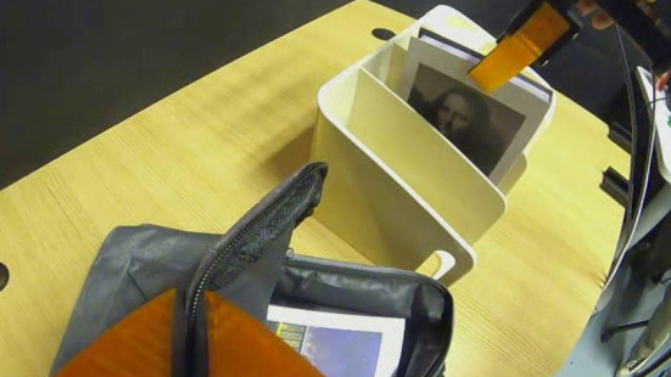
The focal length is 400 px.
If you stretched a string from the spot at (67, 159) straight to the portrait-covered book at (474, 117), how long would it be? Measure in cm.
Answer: About 54.8 cm.
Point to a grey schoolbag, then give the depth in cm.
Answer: (133, 263), 37.5 cm
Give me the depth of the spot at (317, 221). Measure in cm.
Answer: Somewhere near 51.3 cm.
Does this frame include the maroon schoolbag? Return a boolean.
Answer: False
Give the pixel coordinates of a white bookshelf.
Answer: (401, 184)
